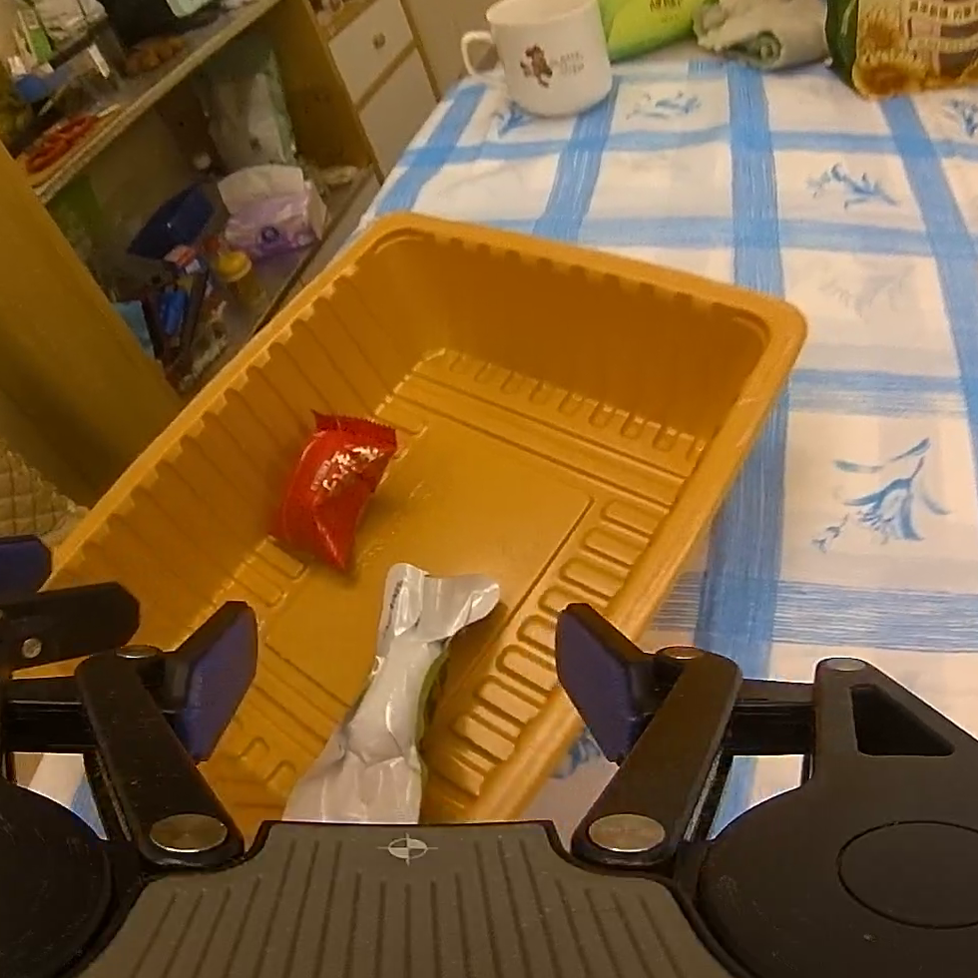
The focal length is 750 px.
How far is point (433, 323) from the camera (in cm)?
37.2
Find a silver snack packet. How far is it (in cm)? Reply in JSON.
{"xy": [409, 688], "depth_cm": 24.0}
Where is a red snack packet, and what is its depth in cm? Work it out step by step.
Position in the image: (336, 488)
Opposite edges: (308, 554), (359, 418)
Size in pixels = √((359 - 308)² + (554 - 418)²) = 145 px
Real size ≈ 6.1 cm
Depth = focal length · real size / size in pixels = 750 · 6.1 / 145 = 31.6 cm
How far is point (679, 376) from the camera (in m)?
0.289
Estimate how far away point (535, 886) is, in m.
0.051
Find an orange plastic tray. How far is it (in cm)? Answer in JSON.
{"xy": [758, 388], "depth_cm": 22.9}
